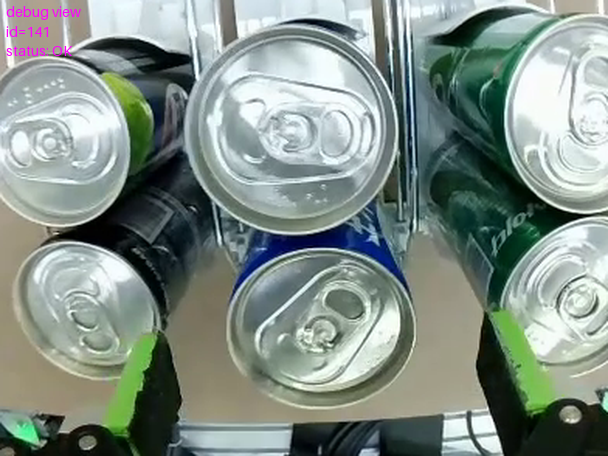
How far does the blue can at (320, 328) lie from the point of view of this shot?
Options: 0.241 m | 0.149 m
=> 0.149 m
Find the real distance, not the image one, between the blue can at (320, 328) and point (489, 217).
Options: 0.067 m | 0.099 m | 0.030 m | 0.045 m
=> 0.067 m
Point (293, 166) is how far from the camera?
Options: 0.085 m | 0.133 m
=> 0.133 m
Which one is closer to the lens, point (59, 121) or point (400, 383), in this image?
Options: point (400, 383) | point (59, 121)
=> point (59, 121)
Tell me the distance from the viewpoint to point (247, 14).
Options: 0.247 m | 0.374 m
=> 0.247 m
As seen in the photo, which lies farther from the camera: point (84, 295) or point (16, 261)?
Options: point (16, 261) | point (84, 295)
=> point (16, 261)
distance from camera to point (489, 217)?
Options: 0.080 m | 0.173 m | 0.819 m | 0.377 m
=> 0.173 m
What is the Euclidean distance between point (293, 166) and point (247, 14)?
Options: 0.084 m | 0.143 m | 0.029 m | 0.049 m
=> 0.143 m
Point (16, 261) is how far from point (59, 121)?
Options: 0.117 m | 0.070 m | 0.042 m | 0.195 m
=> 0.195 m
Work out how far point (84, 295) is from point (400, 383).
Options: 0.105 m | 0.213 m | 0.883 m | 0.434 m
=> 0.213 m
